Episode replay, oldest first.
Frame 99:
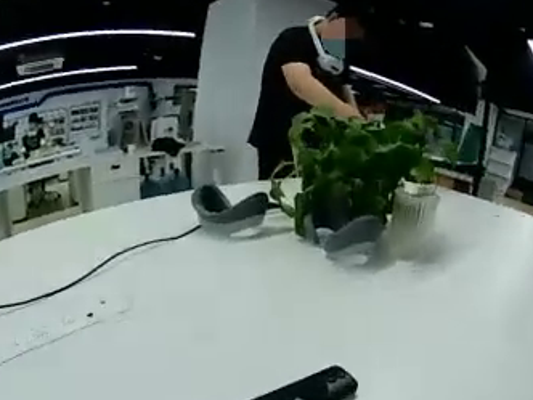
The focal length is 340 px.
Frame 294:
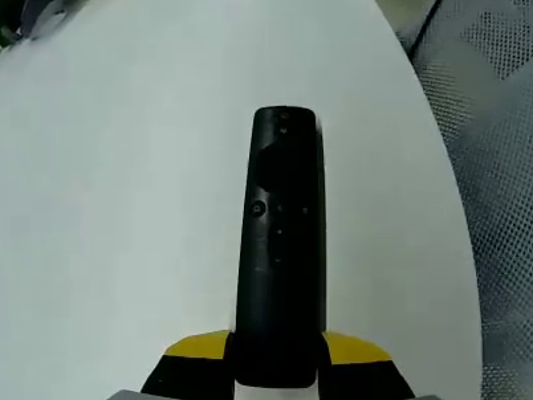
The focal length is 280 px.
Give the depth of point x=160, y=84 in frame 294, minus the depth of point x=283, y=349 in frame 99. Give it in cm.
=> -13.5
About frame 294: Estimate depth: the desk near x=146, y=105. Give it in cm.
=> 18.4
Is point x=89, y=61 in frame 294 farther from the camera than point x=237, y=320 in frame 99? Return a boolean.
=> false
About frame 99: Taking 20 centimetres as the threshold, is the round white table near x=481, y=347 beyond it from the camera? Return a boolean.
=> true
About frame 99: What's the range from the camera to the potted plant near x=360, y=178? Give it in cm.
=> 60.1
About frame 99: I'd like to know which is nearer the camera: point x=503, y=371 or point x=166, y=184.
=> point x=503, y=371
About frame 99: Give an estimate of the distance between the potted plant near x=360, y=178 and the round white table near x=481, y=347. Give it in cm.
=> 36.4
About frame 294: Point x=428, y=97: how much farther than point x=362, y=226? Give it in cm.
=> 4.4
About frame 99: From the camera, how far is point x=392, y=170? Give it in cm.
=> 59.5
